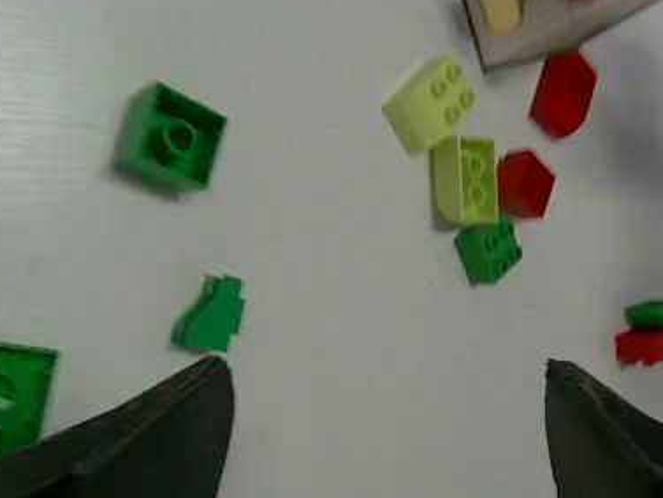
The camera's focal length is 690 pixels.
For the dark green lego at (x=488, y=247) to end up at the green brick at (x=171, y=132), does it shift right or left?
left
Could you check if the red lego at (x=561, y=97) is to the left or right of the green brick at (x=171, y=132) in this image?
right
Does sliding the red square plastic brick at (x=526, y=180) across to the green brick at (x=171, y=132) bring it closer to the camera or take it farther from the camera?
closer
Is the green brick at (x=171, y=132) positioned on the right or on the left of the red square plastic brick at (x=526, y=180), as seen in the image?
left
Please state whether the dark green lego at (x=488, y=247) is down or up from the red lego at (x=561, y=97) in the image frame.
down
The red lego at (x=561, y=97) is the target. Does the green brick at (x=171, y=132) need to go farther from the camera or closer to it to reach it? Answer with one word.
farther
